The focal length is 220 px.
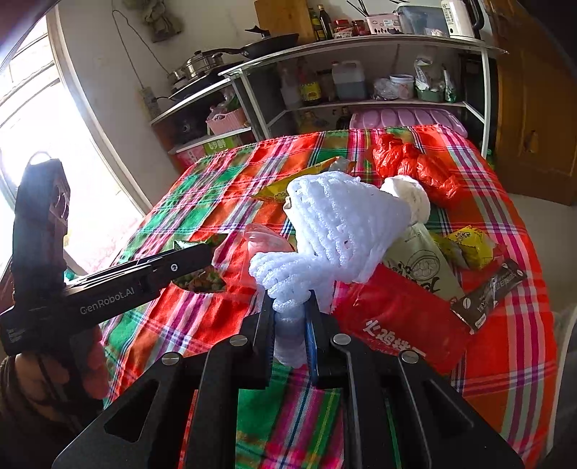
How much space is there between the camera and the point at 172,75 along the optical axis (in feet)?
3.34

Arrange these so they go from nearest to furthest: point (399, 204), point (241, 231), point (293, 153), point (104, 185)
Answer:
point (399, 204) < point (241, 231) < point (293, 153) < point (104, 185)

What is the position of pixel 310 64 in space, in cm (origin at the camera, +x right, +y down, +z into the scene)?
(12.5, -94.8, 89.6)

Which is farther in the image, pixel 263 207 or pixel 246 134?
pixel 246 134

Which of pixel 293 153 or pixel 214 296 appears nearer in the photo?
pixel 214 296

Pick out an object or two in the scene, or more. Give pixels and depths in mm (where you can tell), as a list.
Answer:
- dark sachet [490,292]
- red packet [397,317]: 125 mm

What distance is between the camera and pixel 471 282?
0.413ft

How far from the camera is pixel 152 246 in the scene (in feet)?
0.99

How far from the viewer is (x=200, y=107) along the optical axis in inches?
41.50

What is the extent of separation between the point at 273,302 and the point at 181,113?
144.9 centimetres

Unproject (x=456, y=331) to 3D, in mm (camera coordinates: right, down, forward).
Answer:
(104, 55, 99)

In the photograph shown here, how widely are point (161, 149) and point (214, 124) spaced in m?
0.50

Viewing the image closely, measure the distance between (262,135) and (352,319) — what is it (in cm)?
102.5

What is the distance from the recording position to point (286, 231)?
0.23 meters

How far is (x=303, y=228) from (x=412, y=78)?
116.5 centimetres

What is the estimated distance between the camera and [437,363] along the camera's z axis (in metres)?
0.10

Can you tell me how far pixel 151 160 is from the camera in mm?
1152

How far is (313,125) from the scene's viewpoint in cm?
115.3
